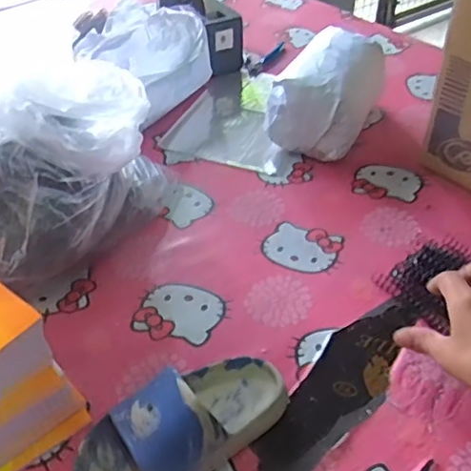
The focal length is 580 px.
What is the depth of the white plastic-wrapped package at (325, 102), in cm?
77.0
